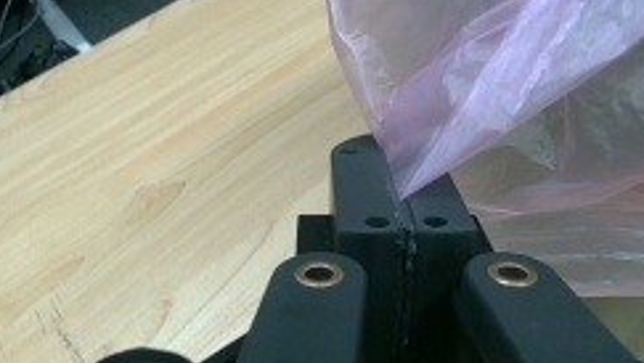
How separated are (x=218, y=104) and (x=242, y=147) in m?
0.05

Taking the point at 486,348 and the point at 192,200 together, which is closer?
the point at 486,348

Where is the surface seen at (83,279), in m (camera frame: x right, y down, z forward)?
(-0.121, 0.050, 0.292)

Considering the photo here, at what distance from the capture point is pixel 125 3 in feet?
5.90

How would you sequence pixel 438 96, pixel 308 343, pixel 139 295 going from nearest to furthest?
pixel 308 343 → pixel 438 96 → pixel 139 295

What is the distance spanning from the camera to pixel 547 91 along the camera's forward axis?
88mm

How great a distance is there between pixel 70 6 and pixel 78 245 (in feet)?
5.85

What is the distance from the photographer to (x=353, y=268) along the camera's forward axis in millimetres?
75

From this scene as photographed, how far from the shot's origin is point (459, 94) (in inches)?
3.82

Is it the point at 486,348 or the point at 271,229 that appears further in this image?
the point at 271,229

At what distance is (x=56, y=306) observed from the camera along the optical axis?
0.28 metres

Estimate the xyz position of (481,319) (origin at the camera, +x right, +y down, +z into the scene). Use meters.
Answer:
(0.019, 0.016, 0.068)

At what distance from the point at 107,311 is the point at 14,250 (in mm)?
78

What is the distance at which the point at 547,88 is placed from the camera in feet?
0.29

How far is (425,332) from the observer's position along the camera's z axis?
3.37 inches

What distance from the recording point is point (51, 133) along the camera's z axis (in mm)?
377

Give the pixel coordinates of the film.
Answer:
[624, 59]

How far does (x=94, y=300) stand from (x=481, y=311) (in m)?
0.26
